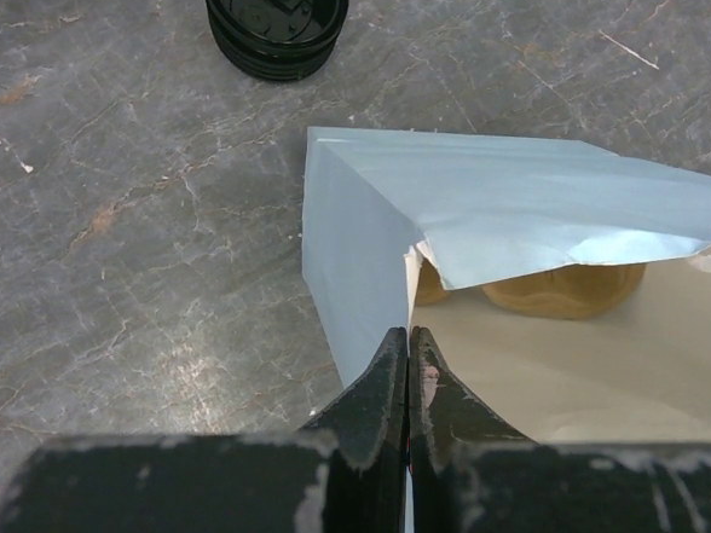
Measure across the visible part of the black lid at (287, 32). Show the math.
Actual size ≈ 8.2 cm
Endpoints: (212, 32), (339, 32)
Size in pixels = 339 − 212 = 127 px
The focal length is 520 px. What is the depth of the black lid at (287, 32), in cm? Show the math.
Depth = focal length × actual size / size in pixels = 520 × 8.2 / 127 = 33.6 cm
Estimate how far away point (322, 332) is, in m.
0.39
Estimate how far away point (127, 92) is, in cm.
36.7
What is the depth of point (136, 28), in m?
0.37
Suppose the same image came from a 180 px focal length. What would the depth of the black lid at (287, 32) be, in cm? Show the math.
Depth = focal length × actual size / size in pixels = 180 × 8.2 / 127 = 11.6 cm
